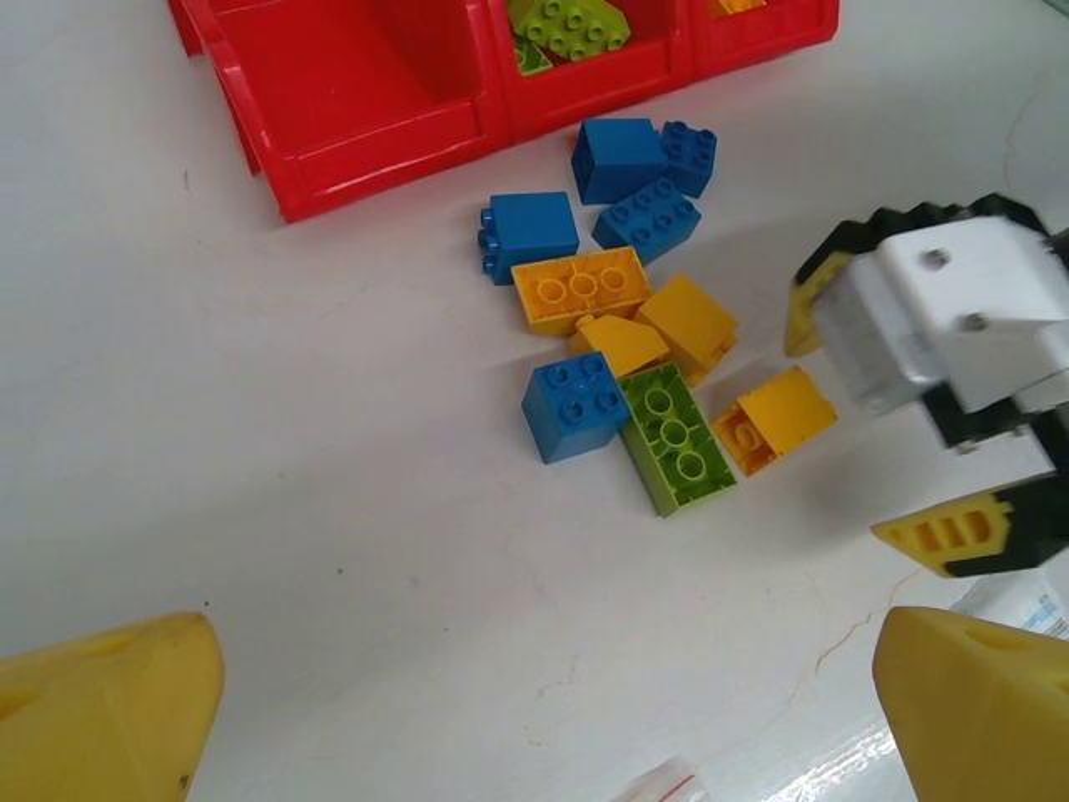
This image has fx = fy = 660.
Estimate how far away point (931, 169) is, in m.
0.41
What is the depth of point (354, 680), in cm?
24.9
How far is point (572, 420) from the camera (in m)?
0.26
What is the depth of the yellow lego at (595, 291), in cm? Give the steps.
Actual span ≈ 6.4 cm
Endpoints: (521, 304), (648, 282)
Span in pixels = √((648 - 521)² + (304 - 282)²) = 129 px
Depth = focal length × actual span / span in pixels = 660 × 6.4 / 129 = 32.7 cm
